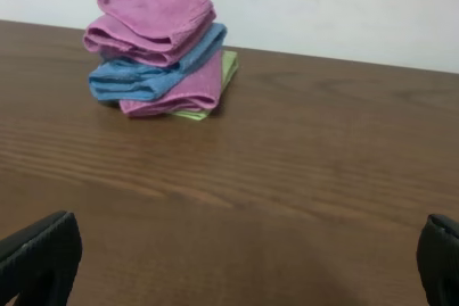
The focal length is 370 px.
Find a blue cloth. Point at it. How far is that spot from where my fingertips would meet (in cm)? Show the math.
Where the fingertips would meet: at (243, 232), depth ≈ 9.5 cm
Blue cloth: at (147, 76), depth ≈ 39.6 cm
Forward = object depth - fingertip depth = 39.6 - 9.5 = 30.1 cm
Right of the fingertips ≈ -10.5 cm
Down from the fingertips ≈ -6.1 cm
Total distance = sqrt(forward^2 + right^2 + down^2) = sqrt(30.1^2 + (-10.5)^2 + (-6.1)^2) = 32.5 cm
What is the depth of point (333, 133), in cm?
42.9
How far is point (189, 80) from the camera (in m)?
0.41
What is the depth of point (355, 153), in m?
0.40
